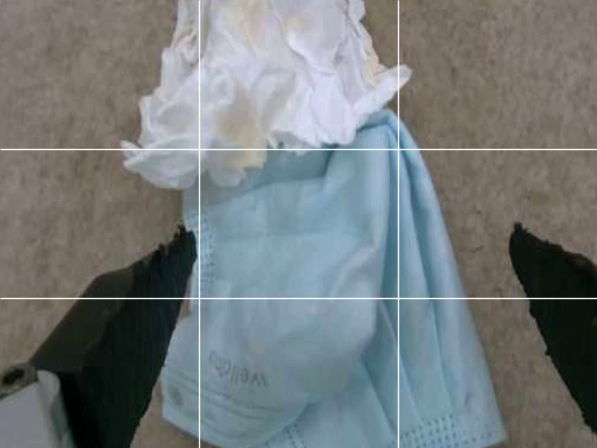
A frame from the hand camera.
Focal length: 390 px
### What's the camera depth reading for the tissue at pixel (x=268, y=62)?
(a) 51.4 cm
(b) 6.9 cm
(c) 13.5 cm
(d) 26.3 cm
c

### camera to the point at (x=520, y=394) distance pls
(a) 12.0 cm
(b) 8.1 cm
a

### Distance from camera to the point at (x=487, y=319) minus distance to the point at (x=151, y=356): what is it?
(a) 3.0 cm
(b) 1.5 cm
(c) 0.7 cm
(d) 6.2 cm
a

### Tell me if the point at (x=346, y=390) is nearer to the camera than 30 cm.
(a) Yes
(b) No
a

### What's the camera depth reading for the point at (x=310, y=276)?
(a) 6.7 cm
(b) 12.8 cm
b

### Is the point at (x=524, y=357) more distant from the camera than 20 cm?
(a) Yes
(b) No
b

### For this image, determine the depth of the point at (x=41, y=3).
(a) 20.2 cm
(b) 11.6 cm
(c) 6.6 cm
a

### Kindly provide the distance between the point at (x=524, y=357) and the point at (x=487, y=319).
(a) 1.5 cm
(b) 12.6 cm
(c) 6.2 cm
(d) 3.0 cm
a

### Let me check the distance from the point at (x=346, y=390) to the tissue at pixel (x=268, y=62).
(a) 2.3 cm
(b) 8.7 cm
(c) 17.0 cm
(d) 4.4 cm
b

